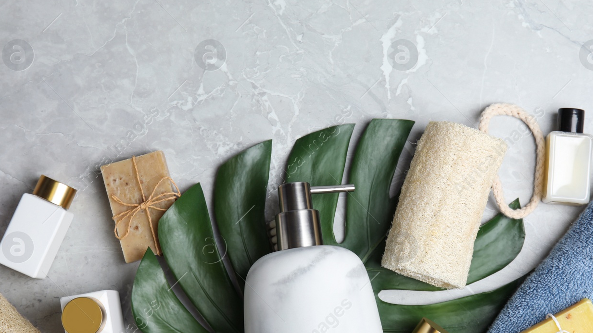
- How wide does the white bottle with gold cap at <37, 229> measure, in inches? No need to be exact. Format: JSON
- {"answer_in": 2}
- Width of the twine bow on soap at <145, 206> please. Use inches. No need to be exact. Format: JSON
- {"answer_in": 2}
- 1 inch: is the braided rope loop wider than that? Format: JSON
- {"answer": true}
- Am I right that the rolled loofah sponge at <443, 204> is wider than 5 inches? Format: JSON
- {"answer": false}
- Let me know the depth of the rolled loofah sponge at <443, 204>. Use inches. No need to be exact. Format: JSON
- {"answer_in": 20}
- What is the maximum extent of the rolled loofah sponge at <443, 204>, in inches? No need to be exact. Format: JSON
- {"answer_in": 5}
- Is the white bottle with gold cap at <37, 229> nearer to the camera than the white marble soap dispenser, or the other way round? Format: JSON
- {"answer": "white marble soap dispenser"}
